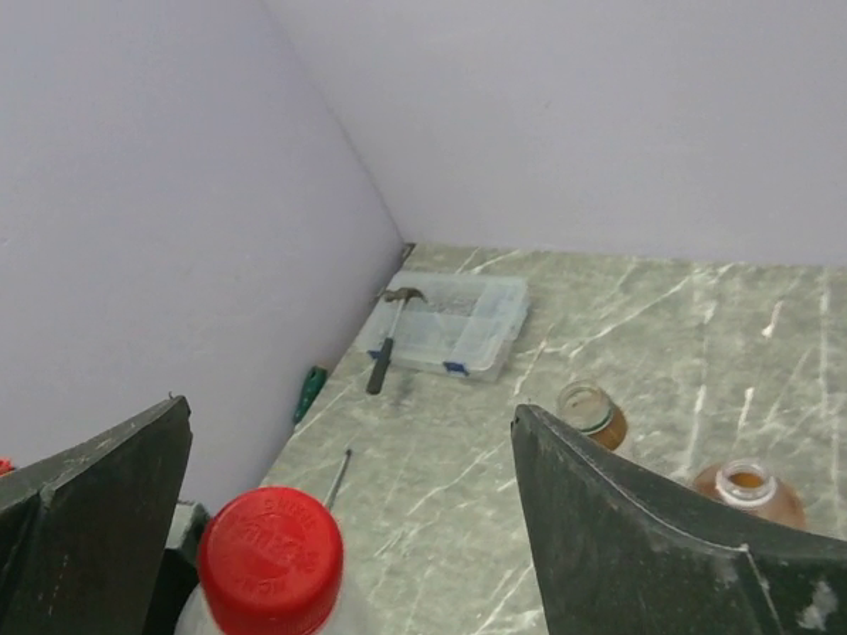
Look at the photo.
side-to-side offset of the amber bottle seen at column 588, row 410 from fingertips
1: left by 7 inches
2: right by 7 inches
=> 2
please estimate depth for the amber bottle seen at column 588, row 410
1: 30 inches
2: 19 inches
=> 2
Q: lateral offset of the short bottle seen at column 738, row 482 from the end effector's fingertips.
1: right by 9 inches
2: left by 9 inches
=> 1
With 5 inches more along my pointing direction, would I still be short of the short bottle seen at column 738, row 482?
1: No
2: Yes
=> 1
